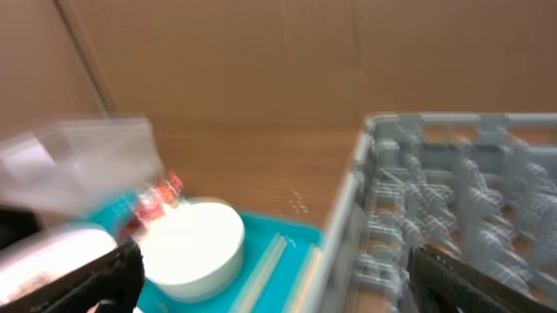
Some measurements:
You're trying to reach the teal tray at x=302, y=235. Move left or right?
right
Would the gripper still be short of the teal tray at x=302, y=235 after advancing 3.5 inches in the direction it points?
yes
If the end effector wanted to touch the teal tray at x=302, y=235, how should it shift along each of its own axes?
1.2 inches to the right, 6.5 inches down and 8.1 inches forward
